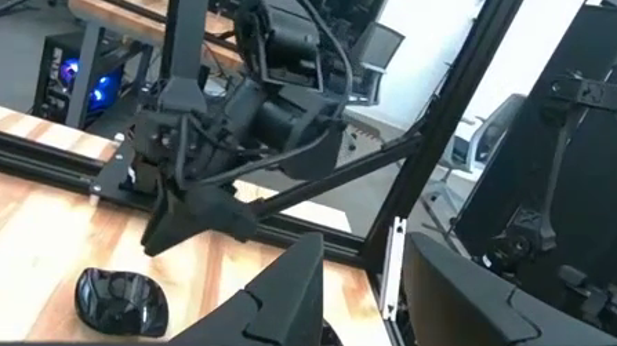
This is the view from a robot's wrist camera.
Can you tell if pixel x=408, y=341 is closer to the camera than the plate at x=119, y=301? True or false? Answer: False.
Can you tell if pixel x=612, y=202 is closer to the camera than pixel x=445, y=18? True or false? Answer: True.
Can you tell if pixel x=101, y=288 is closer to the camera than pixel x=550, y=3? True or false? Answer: True.
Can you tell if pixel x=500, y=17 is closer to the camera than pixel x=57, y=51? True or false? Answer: True.
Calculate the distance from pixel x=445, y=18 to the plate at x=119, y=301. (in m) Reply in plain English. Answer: The distance of pixel x=445, y=18 from the plate at x=119, y=301 is about 4.03 meters.
